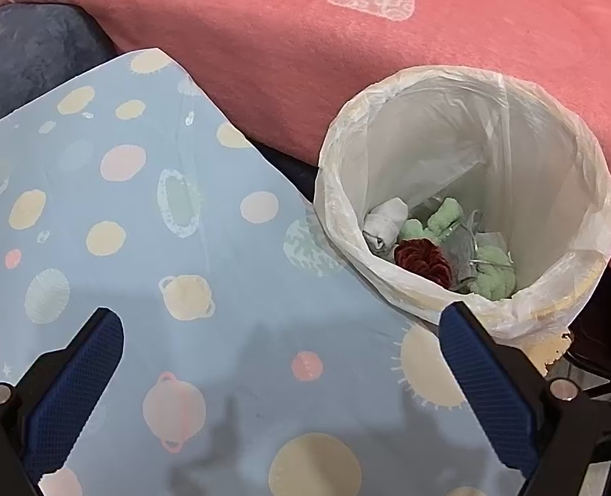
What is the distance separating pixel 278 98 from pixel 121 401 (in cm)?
39.9

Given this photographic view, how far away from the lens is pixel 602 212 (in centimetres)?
25.9

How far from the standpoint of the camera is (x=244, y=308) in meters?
0.266

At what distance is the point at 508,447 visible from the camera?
76 mm

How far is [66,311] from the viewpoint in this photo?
0.865 feet

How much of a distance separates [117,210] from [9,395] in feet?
0.885

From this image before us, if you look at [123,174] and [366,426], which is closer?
[366,426]

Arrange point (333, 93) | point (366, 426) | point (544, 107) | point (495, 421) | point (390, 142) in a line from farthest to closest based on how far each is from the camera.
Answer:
point (333, 93), point (390, 142), point (544, 107), point (366, 426), point (495, 421)

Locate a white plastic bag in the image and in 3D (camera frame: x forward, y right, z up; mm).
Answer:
(571, 166), at (313, 250, 66)

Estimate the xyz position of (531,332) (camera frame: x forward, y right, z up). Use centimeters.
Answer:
(24.3, 15.5, -6.3)

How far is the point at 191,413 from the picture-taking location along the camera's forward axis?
23.1 cm

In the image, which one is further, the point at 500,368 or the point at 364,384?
the point at 364,384

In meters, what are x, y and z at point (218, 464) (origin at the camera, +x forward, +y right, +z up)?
(0.215, -0.049, -0.132)

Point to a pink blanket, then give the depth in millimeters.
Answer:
[408, 42], 359 millimeters

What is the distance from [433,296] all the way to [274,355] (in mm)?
105

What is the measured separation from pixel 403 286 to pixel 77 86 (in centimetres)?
44.0

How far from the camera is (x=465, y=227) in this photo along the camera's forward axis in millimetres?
438

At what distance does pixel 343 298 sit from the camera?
10.54 inches

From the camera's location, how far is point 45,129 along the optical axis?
374 millimetres
